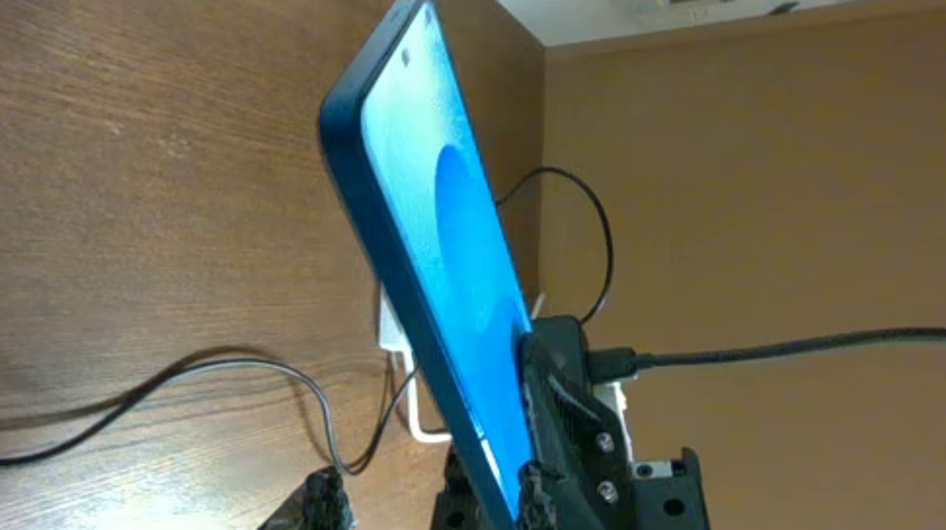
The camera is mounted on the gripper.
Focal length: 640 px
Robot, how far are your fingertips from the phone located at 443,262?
~5.1 cm

